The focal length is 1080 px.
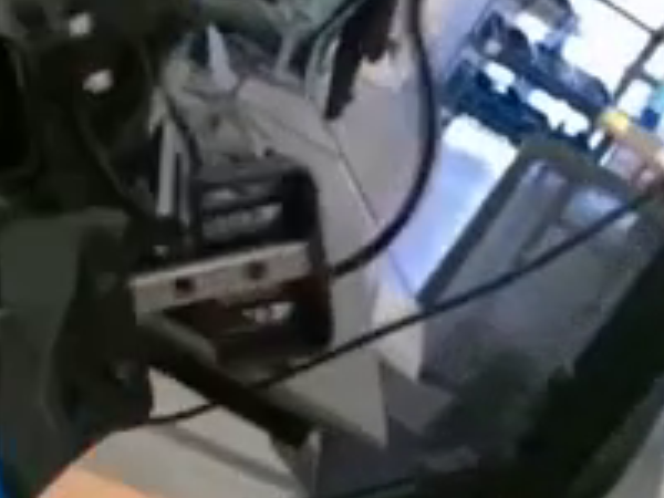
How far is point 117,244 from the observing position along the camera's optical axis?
0.26 m

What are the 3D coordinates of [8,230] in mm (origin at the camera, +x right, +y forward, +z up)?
(-80, 258, 5)

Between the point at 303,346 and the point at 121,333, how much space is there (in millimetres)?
58

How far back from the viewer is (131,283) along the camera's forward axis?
270mm

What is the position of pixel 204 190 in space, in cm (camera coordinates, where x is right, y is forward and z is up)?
(-3.5, 29.1, 1.6)

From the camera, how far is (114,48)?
12.77 inches

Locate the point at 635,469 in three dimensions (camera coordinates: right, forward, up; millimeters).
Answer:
(517, 1914, -378)

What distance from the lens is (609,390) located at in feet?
2.05

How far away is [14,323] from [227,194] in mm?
76

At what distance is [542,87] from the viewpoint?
498.6 cm

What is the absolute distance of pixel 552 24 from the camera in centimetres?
493.7

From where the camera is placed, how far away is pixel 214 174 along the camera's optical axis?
29.1 cm

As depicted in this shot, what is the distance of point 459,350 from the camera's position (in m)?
1.91

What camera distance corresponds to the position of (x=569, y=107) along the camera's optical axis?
16.307ft
